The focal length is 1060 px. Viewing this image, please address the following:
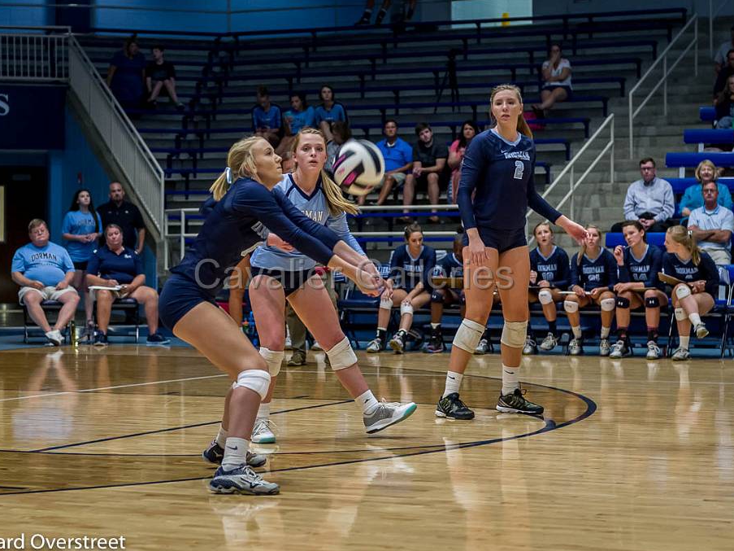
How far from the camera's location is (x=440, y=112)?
60.0 feet

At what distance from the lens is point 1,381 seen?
9142 millimetres

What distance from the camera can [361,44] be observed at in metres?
20.4

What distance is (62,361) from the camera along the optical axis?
36.8 feet

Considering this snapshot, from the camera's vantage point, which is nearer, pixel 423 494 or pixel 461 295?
pixel 423 494

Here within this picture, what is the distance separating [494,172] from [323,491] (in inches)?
117

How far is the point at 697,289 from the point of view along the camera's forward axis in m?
11.5

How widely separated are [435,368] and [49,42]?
455 inches

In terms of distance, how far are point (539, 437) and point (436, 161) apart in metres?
10.1

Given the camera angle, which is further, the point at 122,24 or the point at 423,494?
the point at 122,24

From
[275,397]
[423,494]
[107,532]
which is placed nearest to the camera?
[107,532]

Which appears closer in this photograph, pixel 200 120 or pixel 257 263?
pixel 257 263

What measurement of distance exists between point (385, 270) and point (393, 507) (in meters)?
9.60

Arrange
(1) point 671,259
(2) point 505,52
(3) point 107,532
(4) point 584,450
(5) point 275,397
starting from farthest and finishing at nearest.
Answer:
1. (2) point 505,52
2. (1) point 671,259
3. (5) point 275,397
4. (4) point 584,450
5. (3) point 107,532

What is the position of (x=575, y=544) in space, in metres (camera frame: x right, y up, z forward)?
(0.69, -0.89, 3.50)

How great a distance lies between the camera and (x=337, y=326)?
589cm

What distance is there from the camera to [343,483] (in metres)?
4.56

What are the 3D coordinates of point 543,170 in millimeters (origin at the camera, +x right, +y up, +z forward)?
(2693, 1601, 16190)

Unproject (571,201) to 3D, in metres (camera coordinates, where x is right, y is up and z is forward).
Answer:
(2.78, 1.01, 14.46)

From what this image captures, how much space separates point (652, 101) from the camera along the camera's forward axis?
17.4 metres

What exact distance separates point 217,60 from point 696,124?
370 inches

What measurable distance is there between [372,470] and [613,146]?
37.9 feet

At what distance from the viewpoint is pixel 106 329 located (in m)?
13.6
